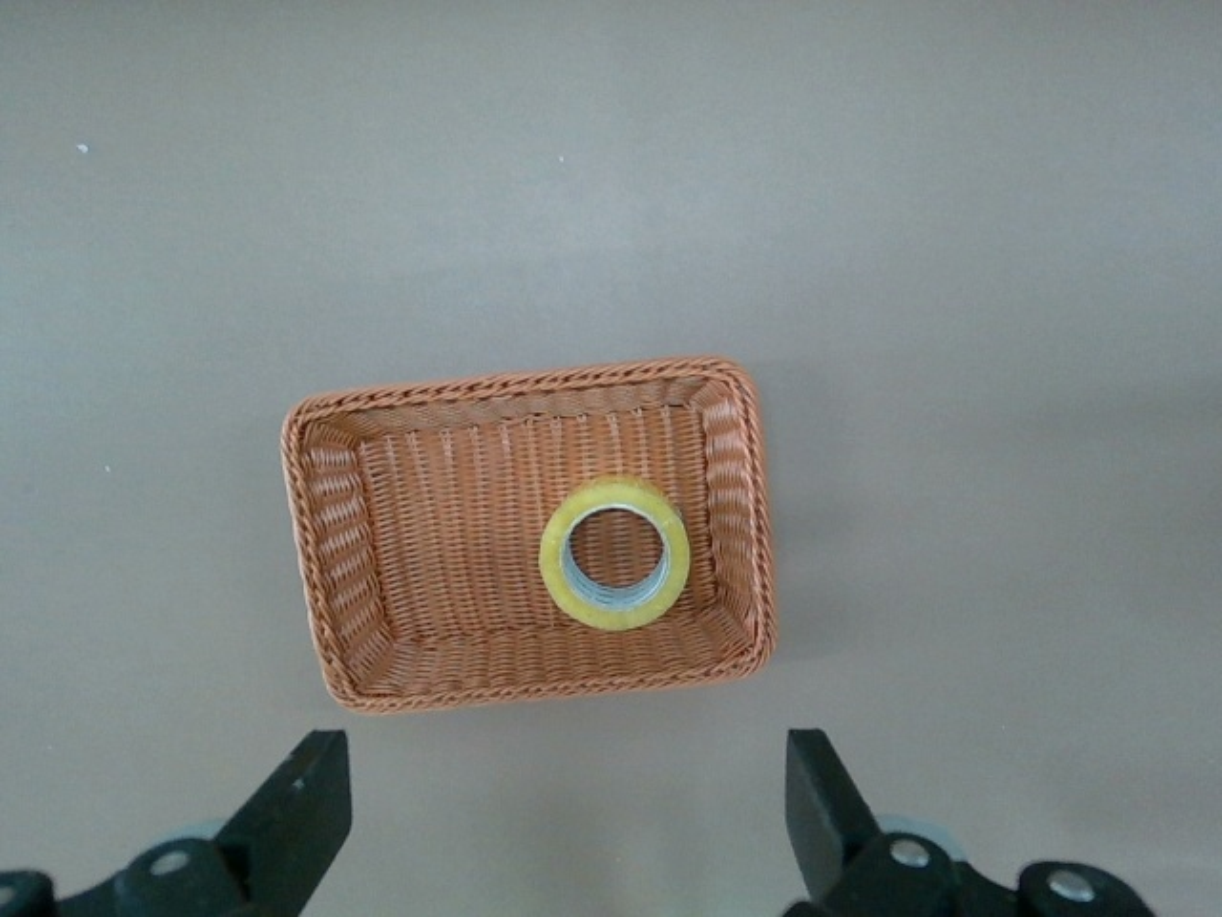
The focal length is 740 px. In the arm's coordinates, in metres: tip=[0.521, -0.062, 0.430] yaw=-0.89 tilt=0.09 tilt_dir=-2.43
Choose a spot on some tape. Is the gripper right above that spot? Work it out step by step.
Tape: at (600, 606)
Spot straight below the gripper: (602, 449)
Offset right in the image ≈ -0.003 m
Offset up in the image ≈ -0.113 m
Image right, in the arm's axes = (cos(yaw), sin(yaw)) = (cos(-0.89), sin(-0.89)) = (0.629, -0.777)
Image up, in the arm's axes = (-sin(yaw), cos(yaw)) = (0.777, 0.629)
Move = offset right × image right + offset up × image up = -0.003 × (0.629, -0.777) + (-0.113) × (0.777, 0.629) = (-0.090, -0.069) m
New position = tip + move = (0.521, -0.062) + (-0.090, -0.069) = (0.431, -0.131) m
Length of the move = √((-0.090)² + (-0.069)²) = 0.113 m
Lined up (within 0.02 m)? 0.113 ≥ 0.02, so no
